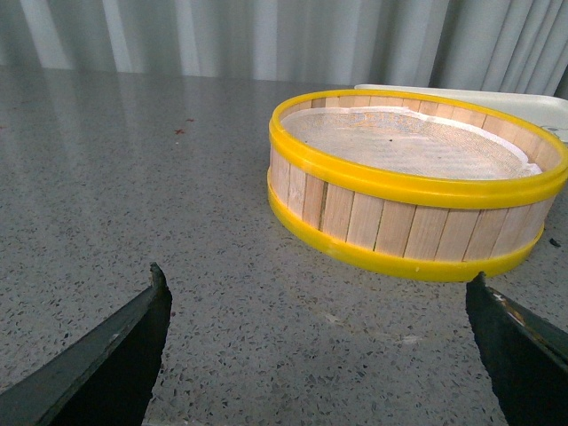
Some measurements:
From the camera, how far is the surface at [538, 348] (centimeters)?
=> 7.4
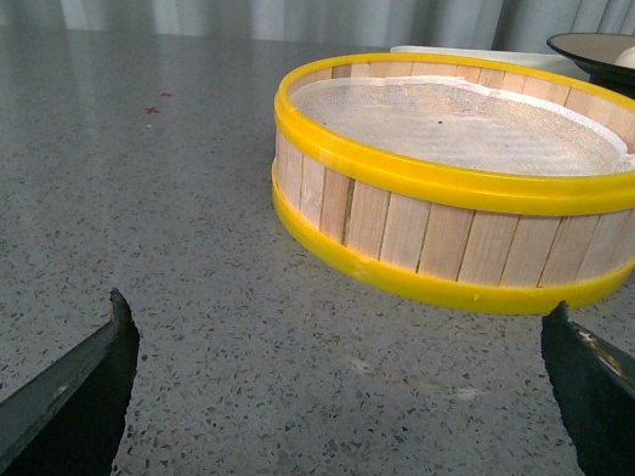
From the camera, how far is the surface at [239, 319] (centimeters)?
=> 20.8
